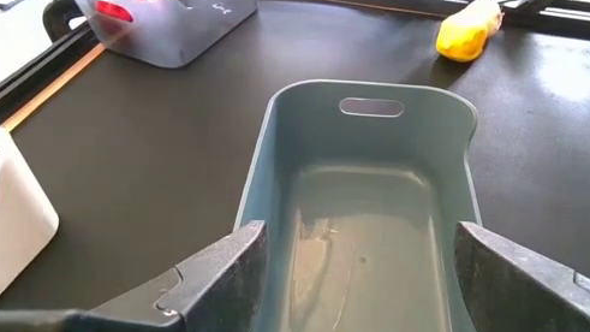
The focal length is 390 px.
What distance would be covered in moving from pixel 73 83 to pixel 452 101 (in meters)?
0.381

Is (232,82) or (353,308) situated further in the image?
(232,82)

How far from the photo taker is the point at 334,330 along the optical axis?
239mm

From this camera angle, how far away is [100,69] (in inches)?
17.46

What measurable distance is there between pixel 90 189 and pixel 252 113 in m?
0.154

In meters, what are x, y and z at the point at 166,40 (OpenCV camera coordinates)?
(-0.130, -0.128, 0.410)

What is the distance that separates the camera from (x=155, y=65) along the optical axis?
0.445 metres

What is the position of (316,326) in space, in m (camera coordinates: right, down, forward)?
(0.014, 0.101, 0.241)

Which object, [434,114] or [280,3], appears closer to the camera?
[434,114]

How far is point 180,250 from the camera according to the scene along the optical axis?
28.6 cm

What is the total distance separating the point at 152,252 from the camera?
0.941 ft

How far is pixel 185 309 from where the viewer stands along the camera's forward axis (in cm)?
6.2

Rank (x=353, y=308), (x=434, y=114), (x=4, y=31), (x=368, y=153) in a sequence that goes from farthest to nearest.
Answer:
1. (x=4, y=31)
2. (x=368, y=153)
3. (x=434, y=114)
4. (x=353, y=308)

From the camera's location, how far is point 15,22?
2247mm

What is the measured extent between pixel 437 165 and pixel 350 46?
0.732ft

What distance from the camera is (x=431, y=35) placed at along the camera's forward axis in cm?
46.9

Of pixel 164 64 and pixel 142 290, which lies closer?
pixel 142 290

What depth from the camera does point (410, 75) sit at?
0.416 m

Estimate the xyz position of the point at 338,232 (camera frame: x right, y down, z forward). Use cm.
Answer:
(3.2, 4.9, 28.6)

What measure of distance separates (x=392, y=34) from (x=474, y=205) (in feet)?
1.007

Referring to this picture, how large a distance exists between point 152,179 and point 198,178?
39mm

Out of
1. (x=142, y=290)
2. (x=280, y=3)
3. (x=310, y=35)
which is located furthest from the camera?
(x=280, y=3)

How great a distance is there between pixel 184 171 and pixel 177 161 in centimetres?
1.4
